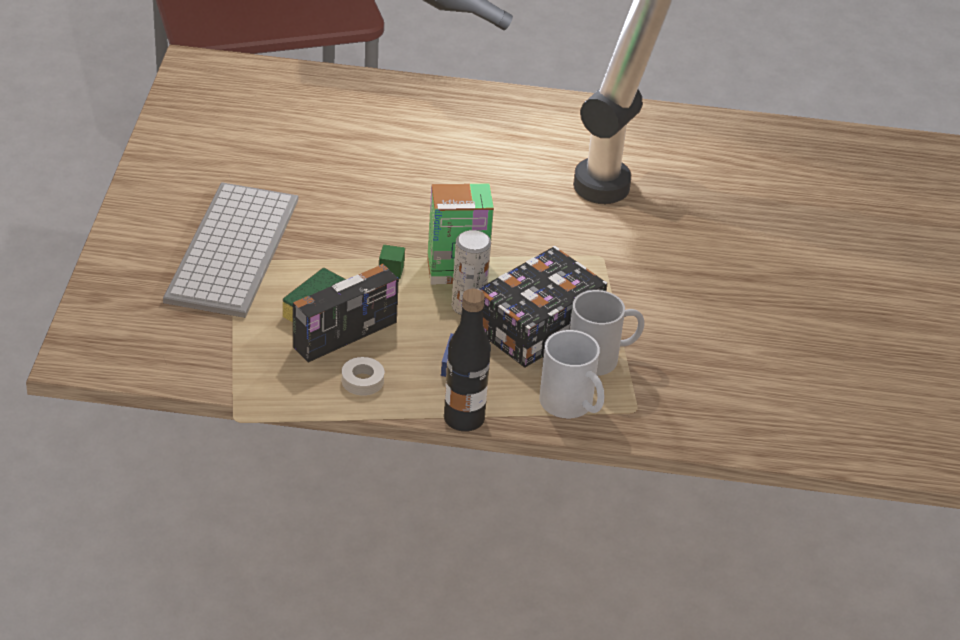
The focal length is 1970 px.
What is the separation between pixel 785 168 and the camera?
3.356 m

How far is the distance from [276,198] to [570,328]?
572 mm

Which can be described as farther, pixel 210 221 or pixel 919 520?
pixel 919 520

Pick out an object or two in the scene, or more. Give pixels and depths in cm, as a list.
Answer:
- box (345,312): 290.1 cm

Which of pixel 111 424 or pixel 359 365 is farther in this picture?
pixel 111 424

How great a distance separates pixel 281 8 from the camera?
4.050 m

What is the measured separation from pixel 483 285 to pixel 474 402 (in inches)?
9.15

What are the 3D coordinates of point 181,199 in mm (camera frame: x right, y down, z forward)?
(-484, -195, 3191)

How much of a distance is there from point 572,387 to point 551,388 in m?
0.033

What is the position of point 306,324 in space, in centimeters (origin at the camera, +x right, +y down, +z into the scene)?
(-25.3, 0.7, 286.8)

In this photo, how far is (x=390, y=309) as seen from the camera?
9.724 ft

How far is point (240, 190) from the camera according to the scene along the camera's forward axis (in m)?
3.189

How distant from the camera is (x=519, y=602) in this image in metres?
3.486

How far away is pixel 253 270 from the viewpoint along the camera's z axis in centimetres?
303.9

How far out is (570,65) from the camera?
4.783 metres

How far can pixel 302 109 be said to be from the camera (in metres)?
3.401

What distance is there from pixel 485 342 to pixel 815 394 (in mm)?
535

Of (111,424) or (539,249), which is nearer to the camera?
(539,249)
